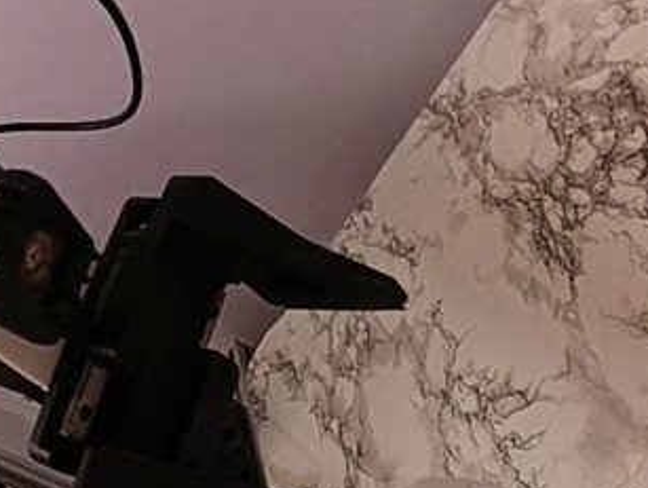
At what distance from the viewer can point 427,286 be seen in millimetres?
546

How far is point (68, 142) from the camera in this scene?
732mm

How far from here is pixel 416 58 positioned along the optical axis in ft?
2.53

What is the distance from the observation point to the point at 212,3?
2.353ft

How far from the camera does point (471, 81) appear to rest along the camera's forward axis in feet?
2.17

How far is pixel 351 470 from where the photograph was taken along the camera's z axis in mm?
509

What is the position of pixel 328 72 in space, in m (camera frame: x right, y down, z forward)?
(0.003, -0.181, 0.760)

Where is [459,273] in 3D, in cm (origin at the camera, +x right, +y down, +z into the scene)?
(9.7, 2.1, 51.7)

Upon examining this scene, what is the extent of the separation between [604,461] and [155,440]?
8.24 inches

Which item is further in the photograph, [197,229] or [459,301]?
[459,301]

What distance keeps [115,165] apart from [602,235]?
0.53 metres

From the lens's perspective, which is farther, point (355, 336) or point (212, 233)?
point (355, 336)

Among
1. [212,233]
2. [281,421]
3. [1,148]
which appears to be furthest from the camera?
[1,148]

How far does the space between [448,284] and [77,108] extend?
43.7 cm

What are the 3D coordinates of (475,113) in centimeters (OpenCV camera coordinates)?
(13.2, -11.5, 61.8)

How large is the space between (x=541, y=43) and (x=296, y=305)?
0.41 m

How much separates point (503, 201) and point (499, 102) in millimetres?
122

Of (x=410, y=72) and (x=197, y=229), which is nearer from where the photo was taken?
(x=197, y=229)

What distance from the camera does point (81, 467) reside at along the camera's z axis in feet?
0.68

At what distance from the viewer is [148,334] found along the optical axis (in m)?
0.24

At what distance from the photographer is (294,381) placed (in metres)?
0.67

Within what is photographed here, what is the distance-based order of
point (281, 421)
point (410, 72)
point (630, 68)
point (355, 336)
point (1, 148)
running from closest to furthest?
point (630, 68) < point (355, 336) < point (281, 421) < point (1, 148) < point (410, 72)

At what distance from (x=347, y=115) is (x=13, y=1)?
37.6 cm
